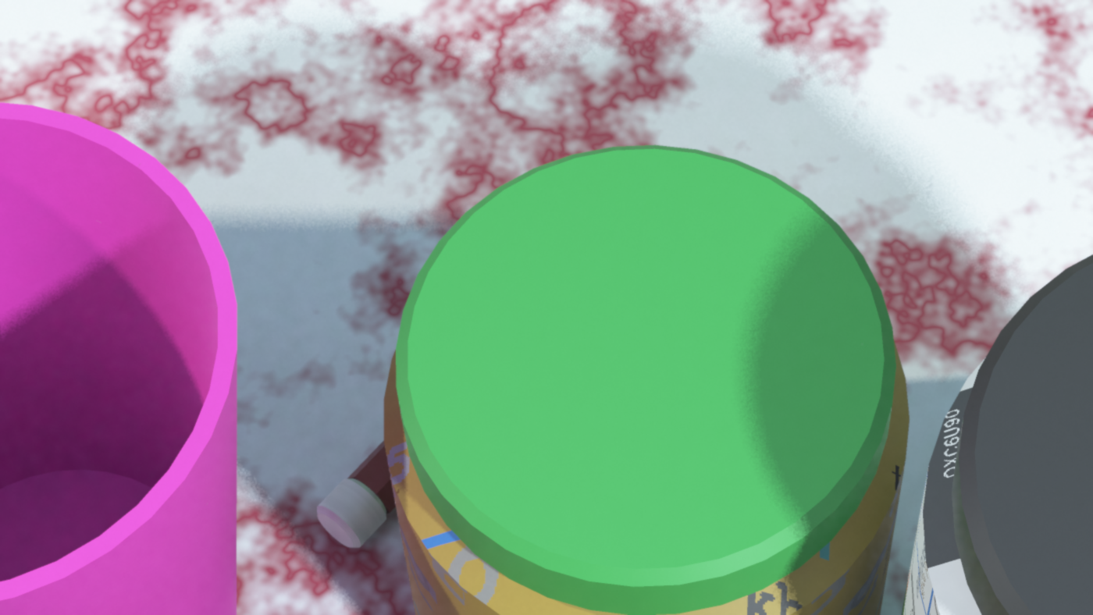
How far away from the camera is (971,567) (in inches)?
15.83

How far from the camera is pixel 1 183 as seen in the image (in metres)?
0.49

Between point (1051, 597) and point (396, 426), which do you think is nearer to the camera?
point (1051, 597)

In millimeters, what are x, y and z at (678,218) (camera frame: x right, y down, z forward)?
(21, -14, 473)

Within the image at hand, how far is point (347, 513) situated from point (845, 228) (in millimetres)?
116

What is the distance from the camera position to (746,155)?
59.2 cm

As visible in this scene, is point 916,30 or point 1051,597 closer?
point 1051,597

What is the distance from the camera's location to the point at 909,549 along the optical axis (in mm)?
549

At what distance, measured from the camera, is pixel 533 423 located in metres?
0.46

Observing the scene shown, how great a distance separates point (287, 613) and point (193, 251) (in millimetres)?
102

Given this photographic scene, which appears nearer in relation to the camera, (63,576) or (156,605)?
(63,576)

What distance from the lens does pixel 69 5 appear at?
616mm

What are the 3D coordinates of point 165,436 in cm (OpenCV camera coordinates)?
(-6.9, 2.3, 53.6)

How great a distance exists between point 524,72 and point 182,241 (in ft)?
0.48

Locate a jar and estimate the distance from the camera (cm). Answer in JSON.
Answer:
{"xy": [646, 399], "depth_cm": 45.7}

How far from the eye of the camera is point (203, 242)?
0.46m

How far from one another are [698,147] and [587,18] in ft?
0.13

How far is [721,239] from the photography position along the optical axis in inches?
18.52
